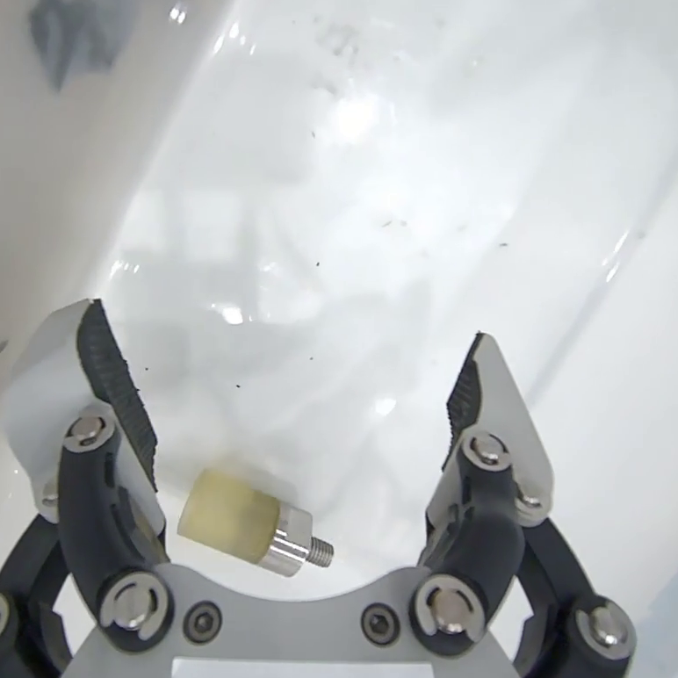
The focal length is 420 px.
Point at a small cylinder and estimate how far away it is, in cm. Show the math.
Location: (246, 530)
Opposite edges: (246, 562), (272, 496)
Apparent span = √((272 − 246)² + (562 − 496)²) = 71 px
Real span ≈ 2.6 cm
Depth = focal length × real span / apparent span = 420 × 2.6 / 71 = 15.4 cm
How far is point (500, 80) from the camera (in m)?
0.146
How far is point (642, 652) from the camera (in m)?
0.223
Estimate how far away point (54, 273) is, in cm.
11.8
